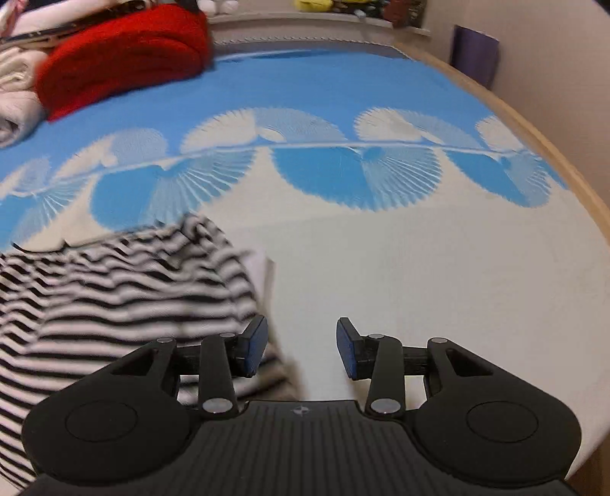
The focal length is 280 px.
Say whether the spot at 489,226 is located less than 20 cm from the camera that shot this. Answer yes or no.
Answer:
no
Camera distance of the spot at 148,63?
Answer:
roughly 54.1 cm
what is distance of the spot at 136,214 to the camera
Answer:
roughly 30.7 cm
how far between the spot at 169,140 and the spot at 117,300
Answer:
roughly 33.8 cm
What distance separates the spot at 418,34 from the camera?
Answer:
roughly 91.5 cm
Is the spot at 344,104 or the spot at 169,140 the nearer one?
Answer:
the spot at 169,140
